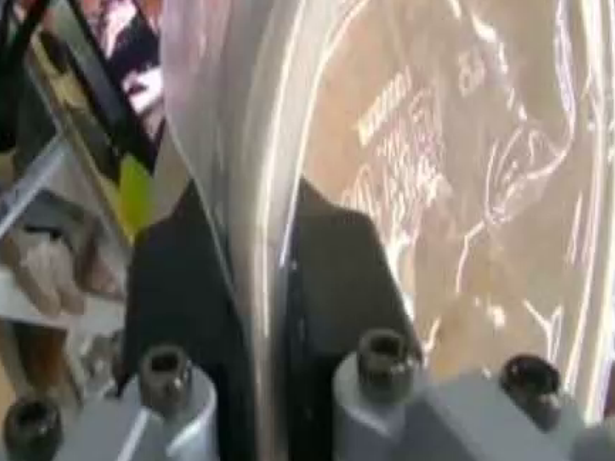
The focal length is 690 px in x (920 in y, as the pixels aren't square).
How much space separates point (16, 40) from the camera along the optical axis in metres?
1.187

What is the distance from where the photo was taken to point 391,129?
0.196m

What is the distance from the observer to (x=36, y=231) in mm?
1719

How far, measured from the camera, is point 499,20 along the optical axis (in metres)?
0.201

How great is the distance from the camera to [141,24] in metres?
1.496

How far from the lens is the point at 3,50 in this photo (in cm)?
118.2

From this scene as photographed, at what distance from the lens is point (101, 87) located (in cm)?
152.4
